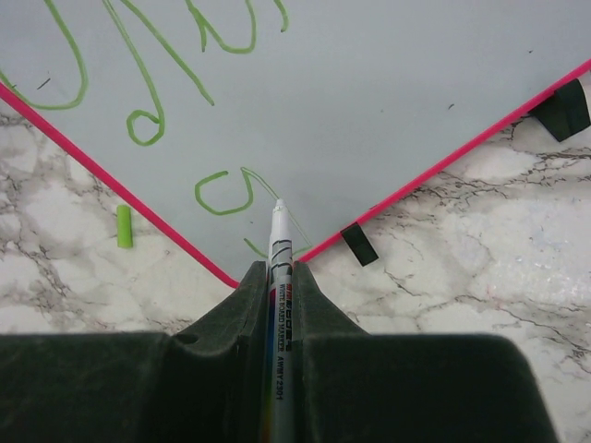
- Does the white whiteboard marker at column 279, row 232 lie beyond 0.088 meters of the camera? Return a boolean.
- true
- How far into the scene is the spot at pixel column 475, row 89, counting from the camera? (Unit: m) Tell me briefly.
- About 0.217 meters from the camera.
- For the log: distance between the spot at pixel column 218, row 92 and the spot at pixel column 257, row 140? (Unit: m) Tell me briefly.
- Roughly 0.034 meters.
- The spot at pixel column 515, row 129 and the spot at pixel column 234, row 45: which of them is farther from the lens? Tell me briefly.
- the spot at pixel column 515, row 129
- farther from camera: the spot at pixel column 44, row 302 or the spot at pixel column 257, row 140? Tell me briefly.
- The spot at pixel column 44, row 302.
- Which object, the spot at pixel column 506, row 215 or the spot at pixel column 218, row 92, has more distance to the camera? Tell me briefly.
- The spot at pixel column 506, row 215 is the farther one.
